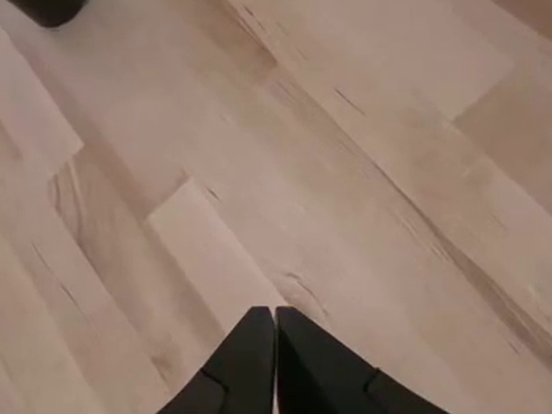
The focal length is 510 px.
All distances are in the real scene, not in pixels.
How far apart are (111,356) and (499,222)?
0.248m

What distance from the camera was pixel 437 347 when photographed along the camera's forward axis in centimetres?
27.8

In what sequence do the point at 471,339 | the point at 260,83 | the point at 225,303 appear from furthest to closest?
the point at 260,83
the point at 225,303
the point at 471,339

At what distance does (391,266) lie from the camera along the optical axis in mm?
293

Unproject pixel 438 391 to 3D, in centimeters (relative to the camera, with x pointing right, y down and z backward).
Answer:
(8.6, 9.9, -27.2)

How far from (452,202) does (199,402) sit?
25.7cm

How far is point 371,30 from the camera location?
331mm

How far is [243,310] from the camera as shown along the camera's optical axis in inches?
12.09

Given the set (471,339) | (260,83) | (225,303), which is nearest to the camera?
(471,339)

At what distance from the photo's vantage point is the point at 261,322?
0.095 meters

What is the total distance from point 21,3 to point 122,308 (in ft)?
0.801

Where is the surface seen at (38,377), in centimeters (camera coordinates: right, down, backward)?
(-16.4, 11.8, -32.9)

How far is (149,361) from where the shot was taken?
1.027 feet

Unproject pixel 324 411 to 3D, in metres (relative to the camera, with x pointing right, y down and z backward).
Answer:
(0.007, 0.028, -0.068)

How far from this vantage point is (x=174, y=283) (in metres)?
0.322

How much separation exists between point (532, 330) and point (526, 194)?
0.238ft

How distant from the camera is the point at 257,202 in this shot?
321 mm

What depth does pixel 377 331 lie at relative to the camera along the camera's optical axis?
0.286 meters

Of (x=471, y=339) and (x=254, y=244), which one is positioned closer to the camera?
(x=471, y=339)

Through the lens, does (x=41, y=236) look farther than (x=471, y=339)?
Yes

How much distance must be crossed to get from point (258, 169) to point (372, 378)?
26.0 cm

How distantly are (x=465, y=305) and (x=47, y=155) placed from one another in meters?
0.302

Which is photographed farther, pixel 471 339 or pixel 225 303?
pixel 225 303
